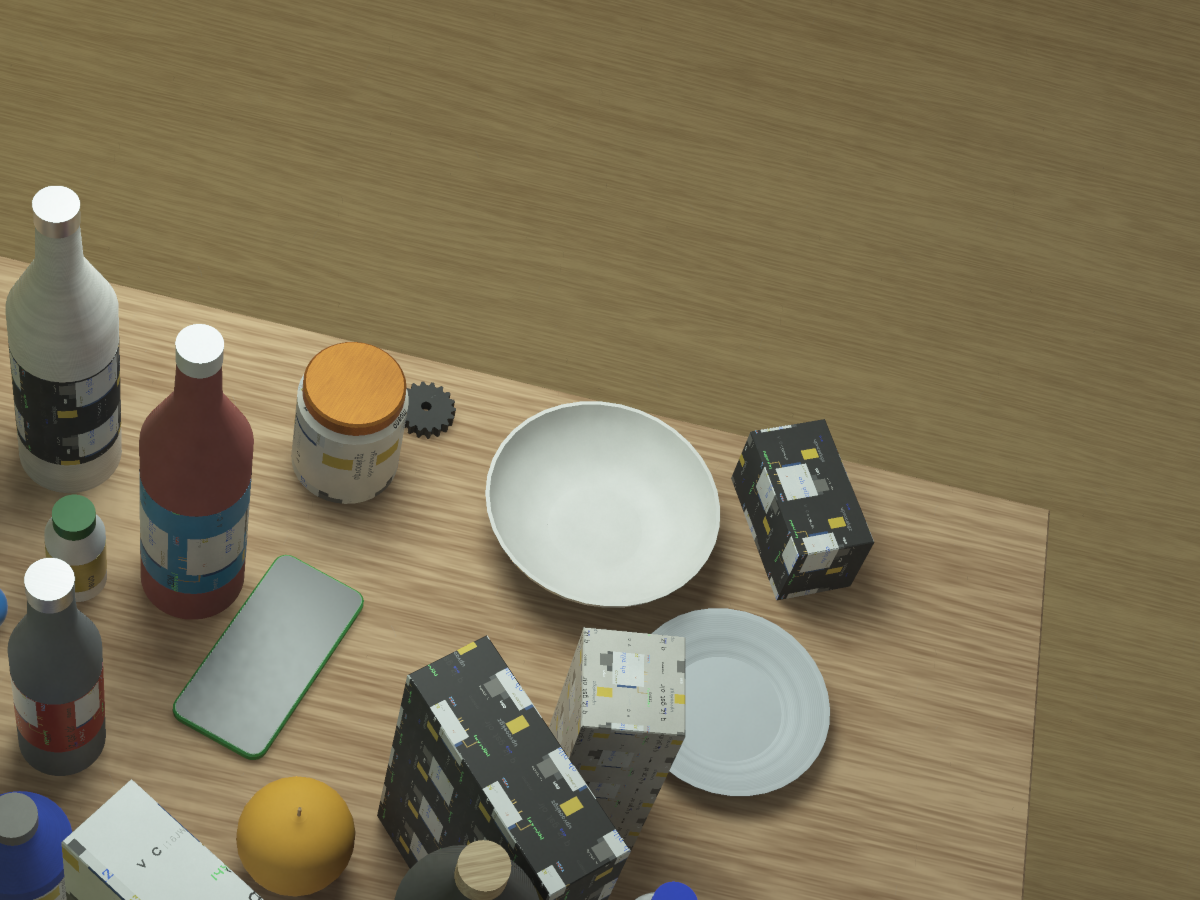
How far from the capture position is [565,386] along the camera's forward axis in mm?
2636

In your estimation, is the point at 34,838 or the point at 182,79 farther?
the point at 182,79

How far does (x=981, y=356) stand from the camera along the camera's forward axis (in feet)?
9.08

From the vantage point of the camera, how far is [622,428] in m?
1.74

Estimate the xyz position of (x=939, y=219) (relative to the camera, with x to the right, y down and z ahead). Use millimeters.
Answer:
(442, -300, 2876)

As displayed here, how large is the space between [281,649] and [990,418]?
1329 millimetres

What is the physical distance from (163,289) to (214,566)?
3.650ft

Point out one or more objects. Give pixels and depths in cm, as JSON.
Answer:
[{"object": "box", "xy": [801, 509], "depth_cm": 167.7}, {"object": "plate", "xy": [746, 703], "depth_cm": 165.7}]

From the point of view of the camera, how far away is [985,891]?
5.291 feet

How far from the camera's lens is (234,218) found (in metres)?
2.69

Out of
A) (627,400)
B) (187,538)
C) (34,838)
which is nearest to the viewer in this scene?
(34,838)

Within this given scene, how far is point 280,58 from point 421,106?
19.1 centimetres

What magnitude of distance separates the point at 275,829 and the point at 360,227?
1.35 meters

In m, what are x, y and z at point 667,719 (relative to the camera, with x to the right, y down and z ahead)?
(0.043, 0.172, 1.415)

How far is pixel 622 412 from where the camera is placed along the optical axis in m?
1.73

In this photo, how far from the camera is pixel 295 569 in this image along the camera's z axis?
164.8 centimetres

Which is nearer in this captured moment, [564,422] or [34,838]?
[34,838]

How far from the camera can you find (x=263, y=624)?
1620mm
